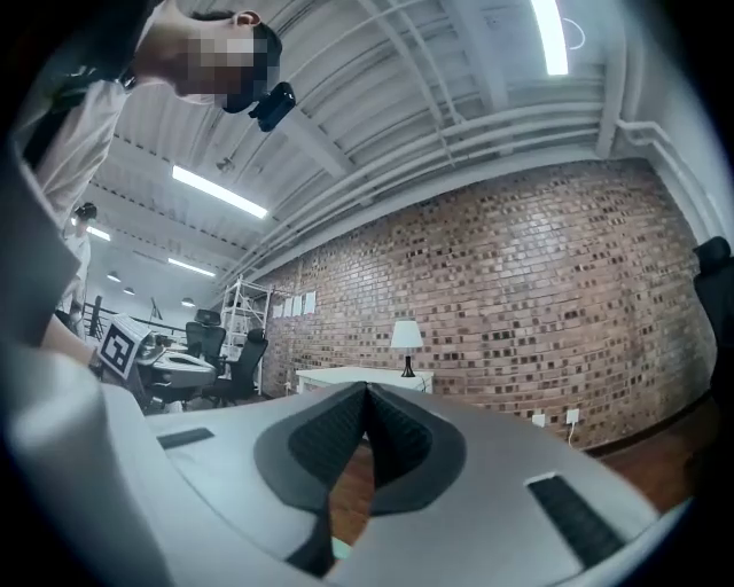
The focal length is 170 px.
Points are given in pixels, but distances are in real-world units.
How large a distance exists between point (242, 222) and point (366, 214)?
1940mm

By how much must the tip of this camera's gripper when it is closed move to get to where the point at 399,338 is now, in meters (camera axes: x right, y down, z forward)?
(0.208, 0.235, 0.924)

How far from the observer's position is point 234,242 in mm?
3065

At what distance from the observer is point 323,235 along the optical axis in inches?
91.79

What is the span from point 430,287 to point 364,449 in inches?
58.30

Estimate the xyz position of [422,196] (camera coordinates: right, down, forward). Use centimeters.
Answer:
(56.1, -96.4, 157.1)

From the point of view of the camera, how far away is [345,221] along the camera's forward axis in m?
2.144

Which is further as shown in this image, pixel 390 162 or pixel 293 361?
pixel 293 361

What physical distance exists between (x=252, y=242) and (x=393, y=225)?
3.005 metres

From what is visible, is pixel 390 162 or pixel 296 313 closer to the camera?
pixel 390 162

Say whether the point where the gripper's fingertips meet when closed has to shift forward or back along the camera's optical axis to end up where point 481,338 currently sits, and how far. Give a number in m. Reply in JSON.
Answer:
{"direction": "forward", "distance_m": 0.913}

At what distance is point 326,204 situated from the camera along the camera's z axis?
6.944ft

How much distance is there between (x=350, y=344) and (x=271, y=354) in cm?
157.9

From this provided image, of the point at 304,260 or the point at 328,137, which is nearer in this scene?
the point at 328,137

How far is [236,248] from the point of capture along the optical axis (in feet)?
10.503

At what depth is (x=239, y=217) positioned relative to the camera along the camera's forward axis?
2190 millimetres

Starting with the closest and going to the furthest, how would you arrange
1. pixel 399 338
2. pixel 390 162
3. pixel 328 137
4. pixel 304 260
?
pixel 399 338, pixel 328 137, pixel 390 162, pixel 304 260

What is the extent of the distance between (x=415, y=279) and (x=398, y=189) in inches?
43.74

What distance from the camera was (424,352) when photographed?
1212 mm

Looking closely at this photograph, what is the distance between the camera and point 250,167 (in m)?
1.598

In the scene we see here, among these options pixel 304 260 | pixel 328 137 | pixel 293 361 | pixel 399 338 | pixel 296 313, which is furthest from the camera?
pixel 304 260

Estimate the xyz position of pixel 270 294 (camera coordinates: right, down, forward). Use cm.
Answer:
(-168.2, 3.6, 277.6)

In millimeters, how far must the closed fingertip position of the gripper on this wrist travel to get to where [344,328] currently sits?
1635

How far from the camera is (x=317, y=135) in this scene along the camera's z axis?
1.232 m

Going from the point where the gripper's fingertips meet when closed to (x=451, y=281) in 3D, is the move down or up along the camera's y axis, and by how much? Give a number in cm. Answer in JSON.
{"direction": "up", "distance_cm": 13.4}

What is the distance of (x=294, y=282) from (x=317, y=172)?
1.545 meters

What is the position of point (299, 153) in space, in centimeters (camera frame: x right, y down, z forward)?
(-73.5, -152.6, 152.6)
